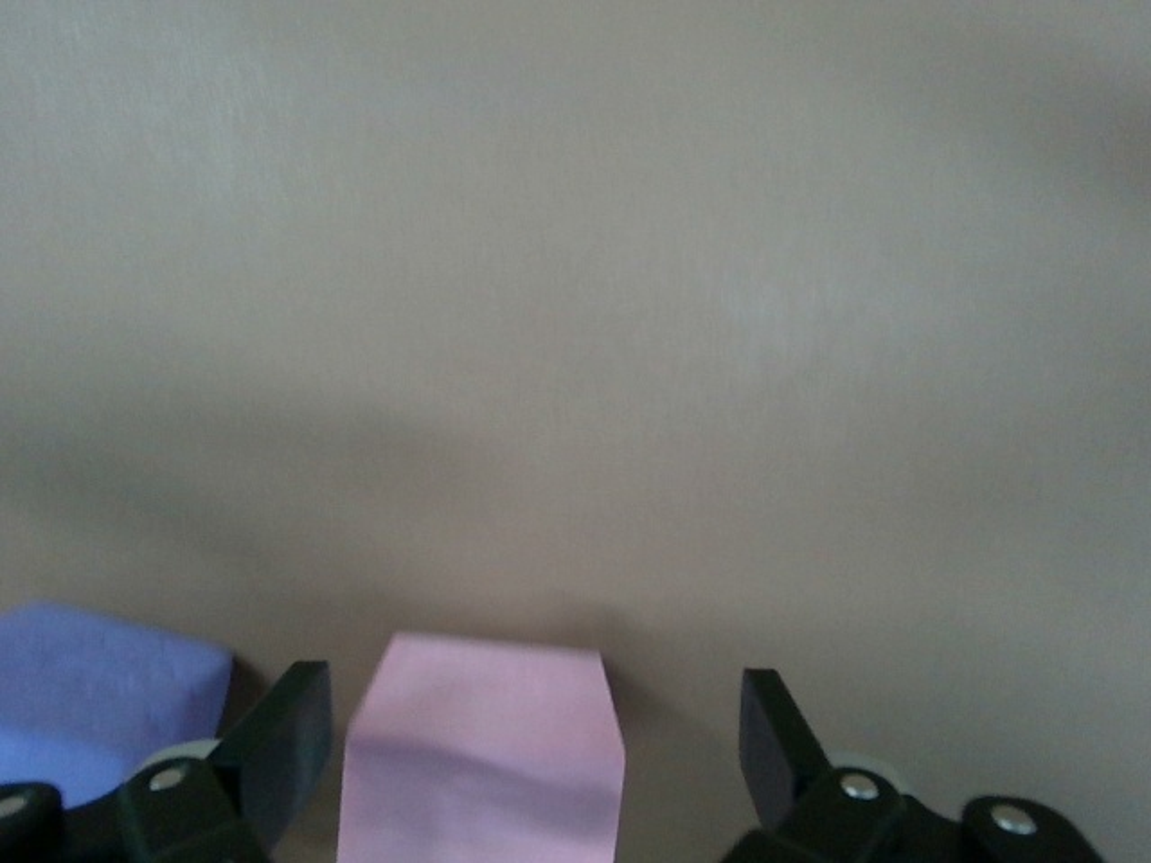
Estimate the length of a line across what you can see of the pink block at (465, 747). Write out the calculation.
Actual size ≈ 6.1 cm
Opposite edges: (346, 747), (623, 747)
Size in the image = 623 - 346 = 277 px
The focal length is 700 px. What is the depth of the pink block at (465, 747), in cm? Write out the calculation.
Depth = focal length · actual size / size in the image = 700 · 6.1 / 277 = 15.4 cm
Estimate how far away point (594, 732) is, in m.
0.165
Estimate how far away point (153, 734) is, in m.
0.163
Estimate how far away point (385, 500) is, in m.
0.203
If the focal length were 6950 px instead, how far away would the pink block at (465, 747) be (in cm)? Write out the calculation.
Depth = focal length · actual size / size in the image = 6950 · 6.1 / 277 = 153.1 cm
